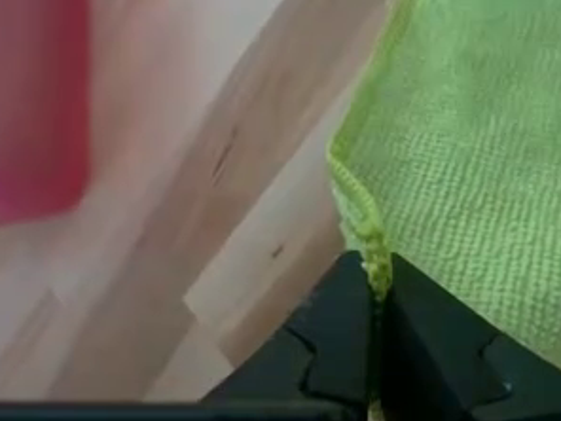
the spot at pixel <226, 36> depth estimate (inches) = 9.3
measured distance the spot at pixel <258, 384> to the spot at pixel <175, 277> (inches) = 7.0
farther-by the spot at pixel <321, 177> vs the spot at pixel <258, 384> (inches) = 5.6
the spot at pixel <175, 277> distance to camera (inches) = 9.3
